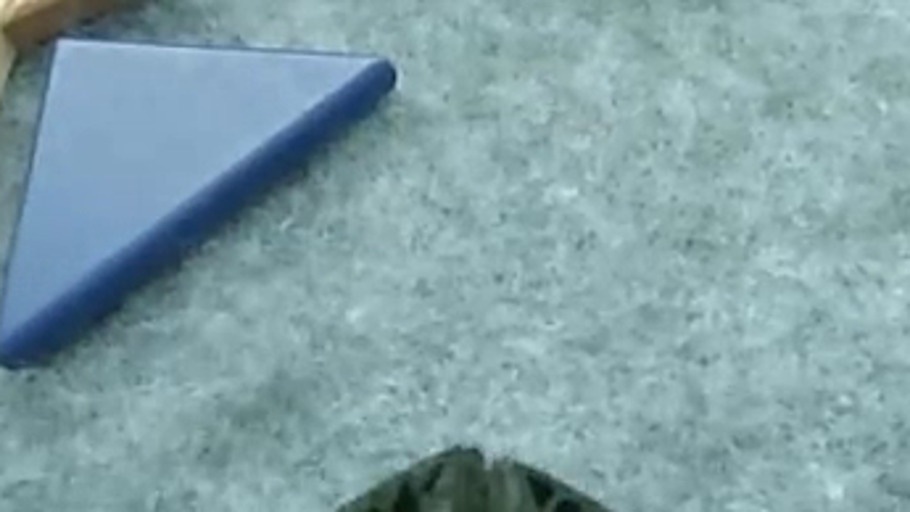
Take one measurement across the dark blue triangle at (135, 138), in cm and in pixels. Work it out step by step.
Actual size: about 3.5 cm
Endpoints: (60, 40), (210, 234)
Apparent size = sqrt((210 - 60)^2 + (234 - 40)^2) = 245 px
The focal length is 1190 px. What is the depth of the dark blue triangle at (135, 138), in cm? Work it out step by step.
Depth = focal length * actual size / apparent size = 1190 * 3.5 / 245 = 17.0 cm
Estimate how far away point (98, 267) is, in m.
0.155
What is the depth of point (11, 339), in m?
0.151
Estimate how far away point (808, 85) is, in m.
0.181
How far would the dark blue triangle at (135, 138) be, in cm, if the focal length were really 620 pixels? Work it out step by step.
Depth = focal length * actual size / apparent size = 620 * 3.5 / 245 = 8.9 cm
